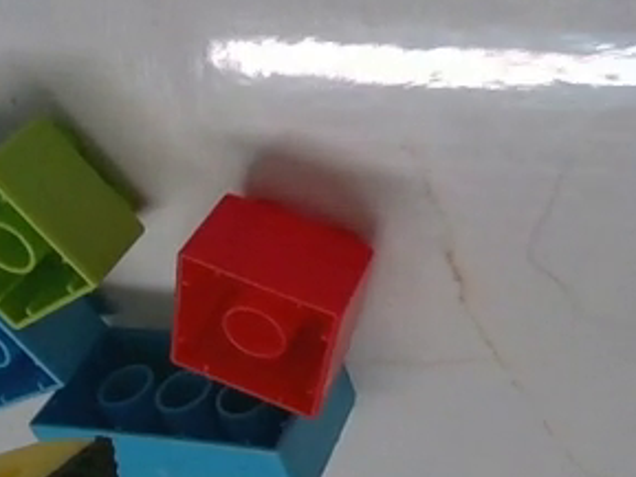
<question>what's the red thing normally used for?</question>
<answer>Building toy structures</answer>
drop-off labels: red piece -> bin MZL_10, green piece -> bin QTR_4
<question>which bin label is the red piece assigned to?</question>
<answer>MZL_10</answer>
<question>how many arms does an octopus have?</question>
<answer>An octopus has eight arms.</answer>
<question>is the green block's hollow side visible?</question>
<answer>Yes, its hollow side is visible.</answer>
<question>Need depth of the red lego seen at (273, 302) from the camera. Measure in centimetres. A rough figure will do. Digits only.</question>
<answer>16</answer>
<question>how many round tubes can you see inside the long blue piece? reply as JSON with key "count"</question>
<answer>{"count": 3}</answer>
